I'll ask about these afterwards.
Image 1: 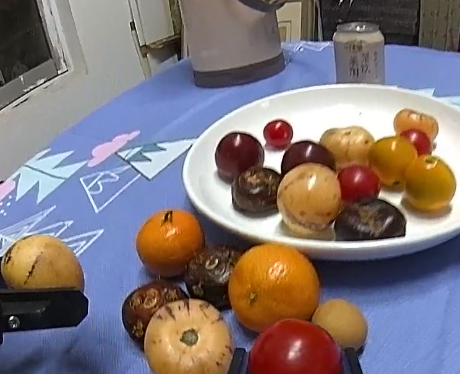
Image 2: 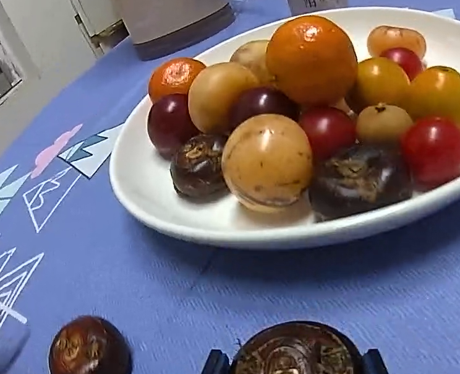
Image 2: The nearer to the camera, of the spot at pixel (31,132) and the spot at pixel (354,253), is the spot at pixel (354,253).
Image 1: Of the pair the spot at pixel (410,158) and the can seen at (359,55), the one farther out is the can seen at (359,55).
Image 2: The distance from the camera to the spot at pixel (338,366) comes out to 3.8 in.
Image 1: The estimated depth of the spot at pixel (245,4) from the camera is 20.4 in.
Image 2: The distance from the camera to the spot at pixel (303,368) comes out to 3.7 in.
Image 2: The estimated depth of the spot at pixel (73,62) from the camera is 57.1 in.
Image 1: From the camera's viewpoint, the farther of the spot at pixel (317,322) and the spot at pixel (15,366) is the spot at pixel (15,366).
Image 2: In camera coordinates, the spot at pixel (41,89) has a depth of 52.9 in.
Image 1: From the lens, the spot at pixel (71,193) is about 15.9 in away.
